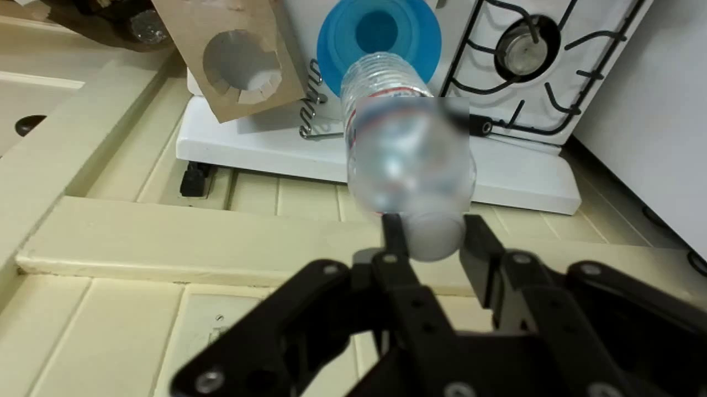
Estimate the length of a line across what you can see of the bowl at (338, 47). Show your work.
Real size ~ 11.9 cm
Edges: (316, 51), (440, 33)
Size in pixels = sqrt((440 - 316)**2 + (51 - 33)**2) = 125 px
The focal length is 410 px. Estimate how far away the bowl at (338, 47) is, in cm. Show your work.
Depth = focal length * real size / size in pixels = 410 * 11.9 / 125 = 39.0 cm
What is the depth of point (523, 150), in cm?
68.2
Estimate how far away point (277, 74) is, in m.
0.46
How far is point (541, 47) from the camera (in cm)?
59.6
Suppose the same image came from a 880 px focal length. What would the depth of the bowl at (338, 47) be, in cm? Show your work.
Depth = focal length * real size / size in pixels = 880 * 11.9 / 125 = 83.8 cm
